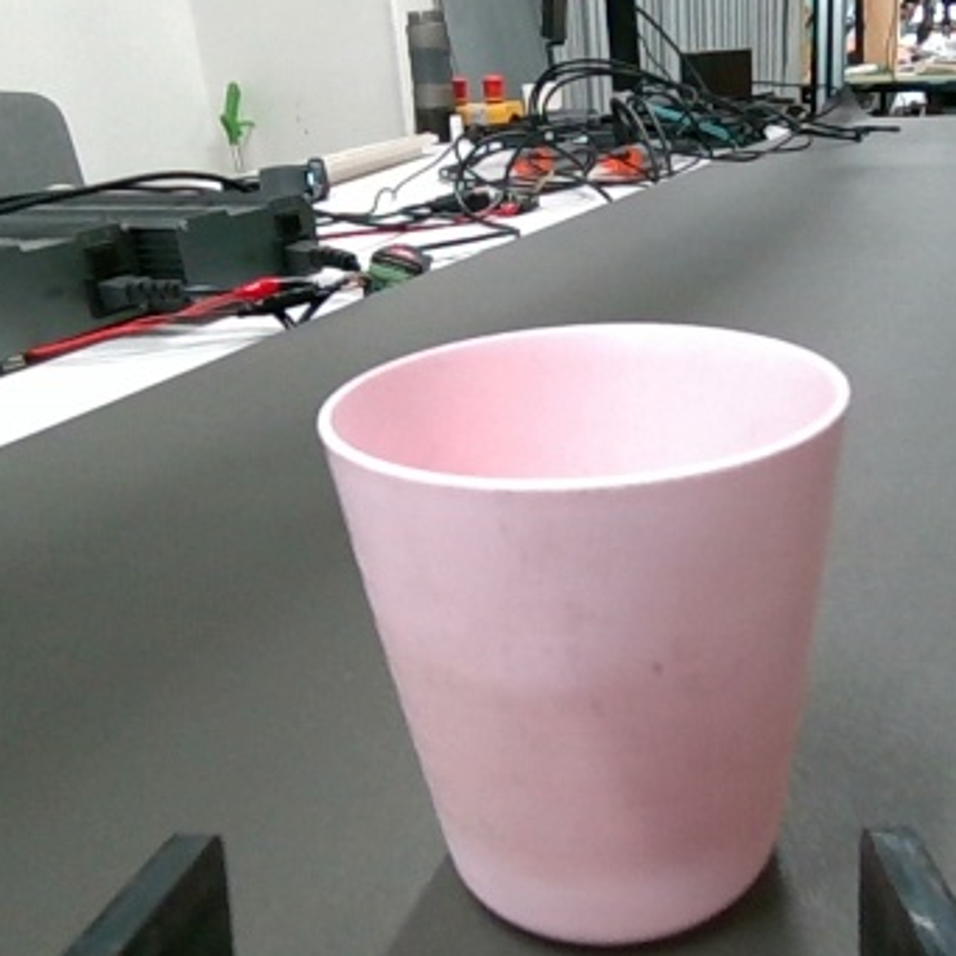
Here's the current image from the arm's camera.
Aligning the claw with the pink cup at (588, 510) in the gripper's frame takes one centimetre right and six centimetres up.
Measured from the camera, the pink cup is thirteen centimetres away.
